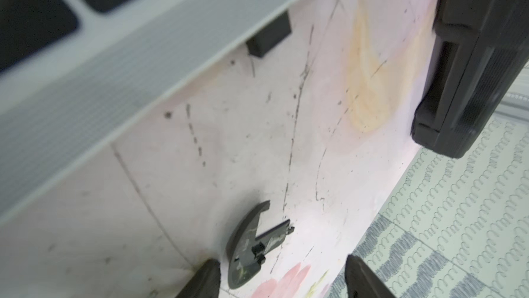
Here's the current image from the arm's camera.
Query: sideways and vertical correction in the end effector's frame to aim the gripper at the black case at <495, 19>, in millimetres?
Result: 139 millimetres to the right; 104 millimetres up
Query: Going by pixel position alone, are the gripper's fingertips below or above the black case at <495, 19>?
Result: below
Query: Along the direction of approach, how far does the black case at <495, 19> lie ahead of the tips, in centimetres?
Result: 9.1 centimetres
